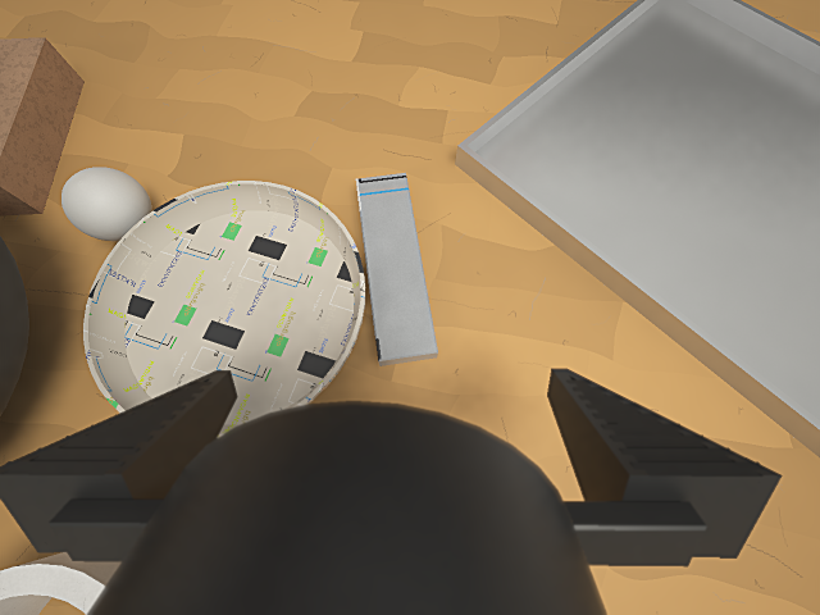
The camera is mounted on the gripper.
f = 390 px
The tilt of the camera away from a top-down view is 20 degrees.
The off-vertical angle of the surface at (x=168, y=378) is 90 degrees.
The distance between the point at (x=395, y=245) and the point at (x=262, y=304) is 8 centimeters.
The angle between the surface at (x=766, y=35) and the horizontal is 90 degrees.
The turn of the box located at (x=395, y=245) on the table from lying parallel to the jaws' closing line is 81 degrees.
